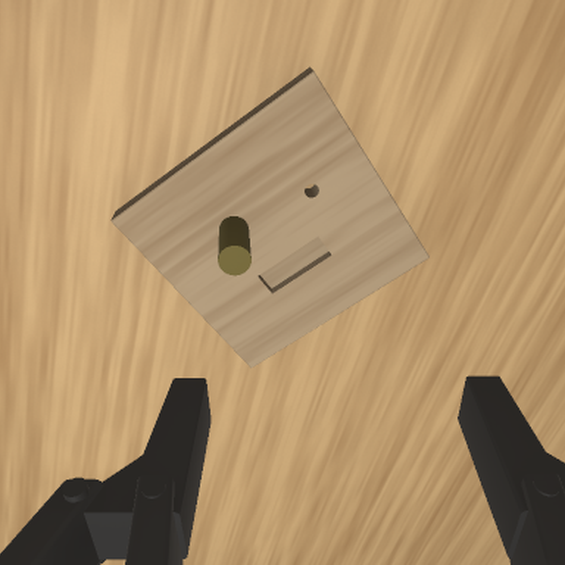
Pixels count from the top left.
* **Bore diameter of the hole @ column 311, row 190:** 0.006 meters
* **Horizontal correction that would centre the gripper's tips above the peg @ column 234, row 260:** 0.025 meters
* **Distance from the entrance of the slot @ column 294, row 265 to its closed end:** 0.005 meters
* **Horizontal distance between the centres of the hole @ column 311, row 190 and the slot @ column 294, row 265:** 0.034 meters
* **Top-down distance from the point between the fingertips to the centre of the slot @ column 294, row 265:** 0.015 meters
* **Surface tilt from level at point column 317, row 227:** 0°
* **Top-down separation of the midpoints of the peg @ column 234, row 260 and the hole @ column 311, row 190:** 0.036 meters
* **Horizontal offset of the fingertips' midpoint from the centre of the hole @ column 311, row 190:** 0.020 meters
